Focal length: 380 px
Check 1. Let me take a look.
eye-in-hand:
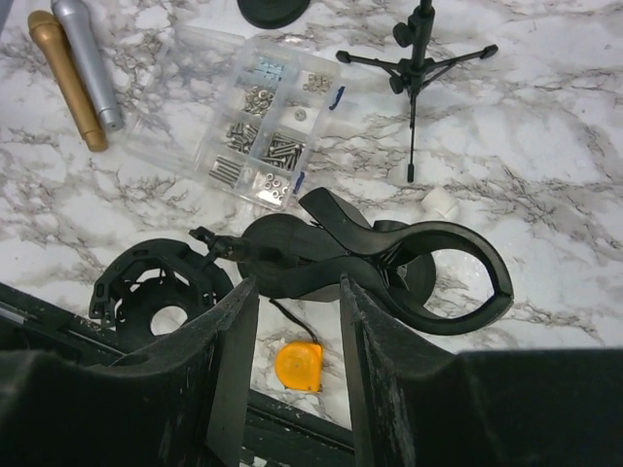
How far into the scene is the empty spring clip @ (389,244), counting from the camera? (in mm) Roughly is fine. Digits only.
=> 157
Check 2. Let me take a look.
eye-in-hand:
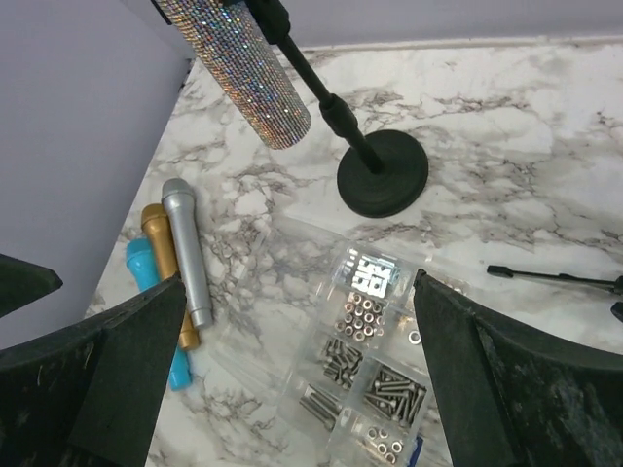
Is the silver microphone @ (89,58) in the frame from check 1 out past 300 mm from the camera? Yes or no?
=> yes
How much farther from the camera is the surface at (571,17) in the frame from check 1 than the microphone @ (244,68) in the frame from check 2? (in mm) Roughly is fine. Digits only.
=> 244
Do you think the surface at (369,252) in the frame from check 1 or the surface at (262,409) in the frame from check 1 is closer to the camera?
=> surface at (369,252) in the frame from check 1
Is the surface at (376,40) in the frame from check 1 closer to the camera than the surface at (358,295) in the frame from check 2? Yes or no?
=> no
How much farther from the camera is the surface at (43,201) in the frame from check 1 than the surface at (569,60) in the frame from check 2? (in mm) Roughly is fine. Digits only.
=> 181
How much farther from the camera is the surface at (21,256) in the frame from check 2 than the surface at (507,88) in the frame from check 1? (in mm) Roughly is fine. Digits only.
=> 122
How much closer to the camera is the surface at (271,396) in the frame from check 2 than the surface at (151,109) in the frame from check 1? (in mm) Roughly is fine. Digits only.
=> 115
